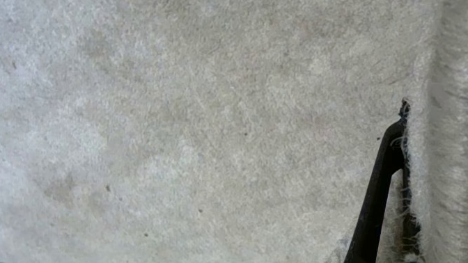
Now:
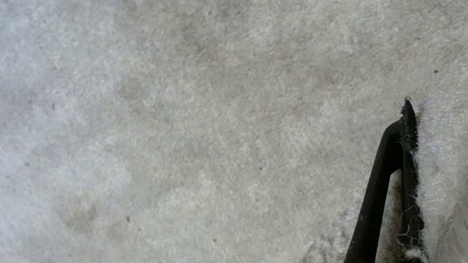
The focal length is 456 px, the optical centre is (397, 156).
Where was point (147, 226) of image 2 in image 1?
[129, 196]
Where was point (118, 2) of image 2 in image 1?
out of view
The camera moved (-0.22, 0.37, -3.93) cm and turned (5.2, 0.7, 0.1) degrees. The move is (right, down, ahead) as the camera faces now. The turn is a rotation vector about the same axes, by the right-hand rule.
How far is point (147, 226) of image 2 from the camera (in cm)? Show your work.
In image 1: (129, 196)
Lens distortion: small
Without the rotation = (129, 196) rotated by (-5.2, -0.7, -0.1) degrees = (118, 239)
Shift in x = 118 - 147 = -29 px
Pixels from centre = 118 - 397 = -279 px
Depth = (focal length * move right - pixels from centre * move ahead) / shift = (456 * (-0.22) - (-279) * (-3.93)) / (-29) = (-100.32 - 1096.47) / (-29) = -1196.79 / (-29) = 41.3 cm
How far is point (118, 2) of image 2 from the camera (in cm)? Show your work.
In image 1: out of view, so can't triangulate
Depth ≈ 30.9 cm
